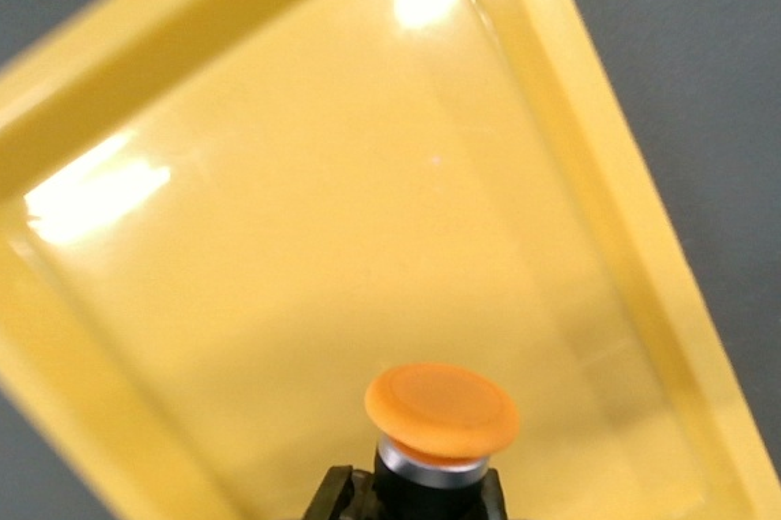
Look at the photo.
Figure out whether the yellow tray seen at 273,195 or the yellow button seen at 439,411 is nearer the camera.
the yellow button

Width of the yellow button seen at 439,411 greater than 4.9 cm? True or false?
false

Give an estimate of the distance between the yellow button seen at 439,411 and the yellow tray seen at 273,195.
around 5.4 in

